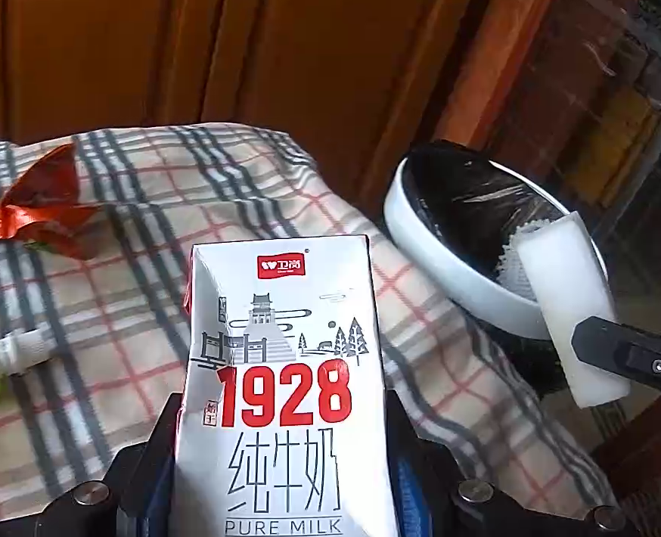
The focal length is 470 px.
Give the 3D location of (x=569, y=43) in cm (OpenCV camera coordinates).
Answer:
(44.3, -40.3, 71.1)

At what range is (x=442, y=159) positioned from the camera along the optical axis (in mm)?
405

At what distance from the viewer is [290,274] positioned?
120 mm

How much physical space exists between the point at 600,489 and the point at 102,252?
1.034 ft

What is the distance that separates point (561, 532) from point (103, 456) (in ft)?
0.542

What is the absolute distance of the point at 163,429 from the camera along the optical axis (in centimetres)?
9.5

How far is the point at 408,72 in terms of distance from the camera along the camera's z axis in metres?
0.868

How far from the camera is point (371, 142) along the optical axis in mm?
967

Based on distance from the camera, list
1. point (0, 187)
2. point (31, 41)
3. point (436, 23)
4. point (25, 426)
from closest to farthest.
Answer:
point (25, 426) → point (0, 187) → point (31, 41) → point (436, 23)

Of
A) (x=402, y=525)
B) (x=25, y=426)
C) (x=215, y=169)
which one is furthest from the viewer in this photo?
(x=215, y=169)

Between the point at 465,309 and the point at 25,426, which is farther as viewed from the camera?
the point at 465,309

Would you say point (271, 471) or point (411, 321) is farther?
point (411, 321)

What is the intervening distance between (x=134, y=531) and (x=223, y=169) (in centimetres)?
29.1

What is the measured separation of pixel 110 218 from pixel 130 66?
60.1 cm

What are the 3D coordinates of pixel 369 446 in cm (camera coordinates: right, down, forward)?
(0.9, 3.7, 9.5)

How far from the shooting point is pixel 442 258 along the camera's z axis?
0.995ft

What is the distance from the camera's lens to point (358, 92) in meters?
0.876

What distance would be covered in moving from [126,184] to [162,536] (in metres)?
0.255

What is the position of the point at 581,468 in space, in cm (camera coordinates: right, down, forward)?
(14.7, 11.2, 22.8)

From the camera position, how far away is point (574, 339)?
16.2 cm

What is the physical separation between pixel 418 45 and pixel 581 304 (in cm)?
80.0

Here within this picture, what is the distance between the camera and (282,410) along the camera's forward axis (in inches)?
3.89

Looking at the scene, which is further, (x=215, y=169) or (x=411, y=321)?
(x=215, y=169)
